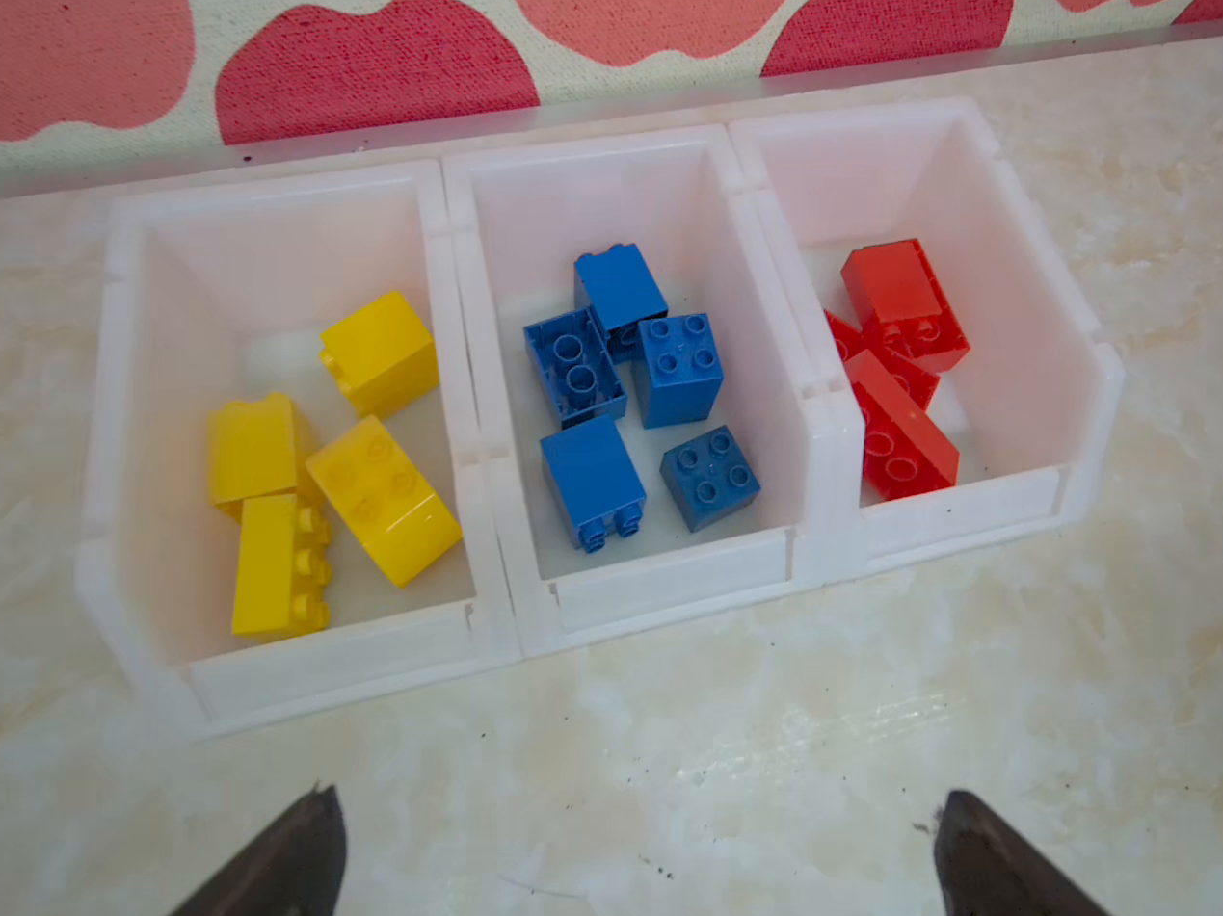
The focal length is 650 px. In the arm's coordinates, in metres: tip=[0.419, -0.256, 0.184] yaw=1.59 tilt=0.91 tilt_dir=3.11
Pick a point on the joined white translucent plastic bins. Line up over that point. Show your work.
Joined white translucent plastic bins: at (667, 588)
Spot straight below the gripper: (606, 795)
Gap right in the picture ≈ 0.021 m
Gap up in the picture ≈ 0.066 m
Picture right, in the arm's axes = (cos(yaw), sin(yaw)) = (cos(1.59), sin(1.59)) = (-0.019, 1.000)
Picture up, in the arm's axes = (-sin(yaw), cos(yaw)) = (-1.000, -0.019)
Move = gap right × picture right + gap up × picture up = 0.021 × (-0.019, 1.000) + 0.066 × (-1.000, -0.019) = (-0.066, 0.020) m
Target = tip + move = (0.419, -0.256) + (-0.066, 0.020) = (0.353, -0.236) m
Length of the move = √((-0.066)² + 0.020²) = 0.069 m
Lined up to begin with (within 0.02 m)? 0.069 ≥ 0.02, so no
